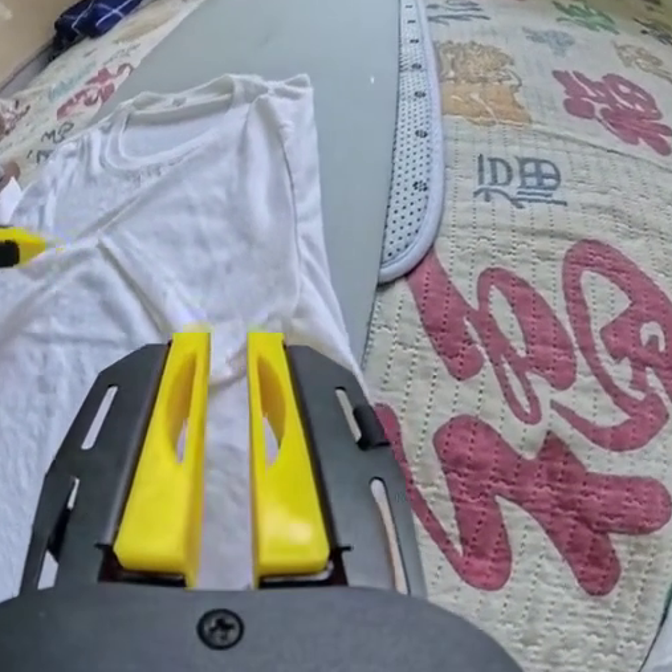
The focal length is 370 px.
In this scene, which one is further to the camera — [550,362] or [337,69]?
[337,69]

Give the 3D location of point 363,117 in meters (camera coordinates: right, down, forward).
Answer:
(0.043, -0.244, 0.389)

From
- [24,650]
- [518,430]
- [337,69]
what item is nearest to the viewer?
[24,650]

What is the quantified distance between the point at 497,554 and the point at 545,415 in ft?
0.331

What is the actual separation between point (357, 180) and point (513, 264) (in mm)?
160

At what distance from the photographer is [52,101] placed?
0.730m

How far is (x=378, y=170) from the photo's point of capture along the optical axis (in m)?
0.348

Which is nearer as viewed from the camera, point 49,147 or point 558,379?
point 558,379

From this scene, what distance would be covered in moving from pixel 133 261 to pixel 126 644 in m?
0.382

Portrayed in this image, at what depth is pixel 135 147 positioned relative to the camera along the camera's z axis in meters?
0.453

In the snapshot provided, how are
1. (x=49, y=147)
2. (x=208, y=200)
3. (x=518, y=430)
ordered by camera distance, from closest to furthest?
(x=518, y=430), (x=208, y=200), (x=49, y=147)

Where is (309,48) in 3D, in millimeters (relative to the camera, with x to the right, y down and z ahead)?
(-12, -449, 494)

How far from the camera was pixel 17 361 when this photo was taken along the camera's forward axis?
12.19 inches

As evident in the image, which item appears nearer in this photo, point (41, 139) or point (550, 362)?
point (550, 362)

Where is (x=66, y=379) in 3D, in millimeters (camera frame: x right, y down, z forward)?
(-254, 42, 291)

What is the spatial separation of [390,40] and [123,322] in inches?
21.42

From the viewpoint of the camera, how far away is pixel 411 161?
1.174 ft

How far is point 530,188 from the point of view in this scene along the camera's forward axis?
0.340m

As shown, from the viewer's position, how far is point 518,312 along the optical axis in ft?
0.955

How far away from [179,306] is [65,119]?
0.769 meters

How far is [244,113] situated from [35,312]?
36.1cm

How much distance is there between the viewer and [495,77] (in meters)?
0.419

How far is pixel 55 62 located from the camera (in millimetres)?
975
